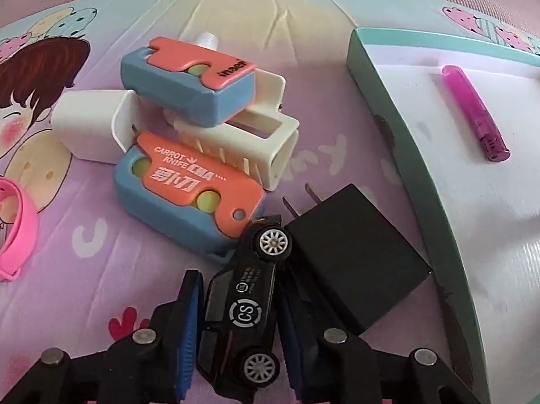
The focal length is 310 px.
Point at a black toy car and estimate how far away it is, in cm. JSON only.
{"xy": [237, 360], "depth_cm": 8.8}
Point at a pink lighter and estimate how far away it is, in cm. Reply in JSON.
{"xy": [455, 79], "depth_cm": 16.1}
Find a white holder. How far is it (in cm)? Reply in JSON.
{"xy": [94, 124], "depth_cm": 12.7}
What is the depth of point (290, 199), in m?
0.14
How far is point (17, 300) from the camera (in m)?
0.12
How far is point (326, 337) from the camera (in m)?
0.08
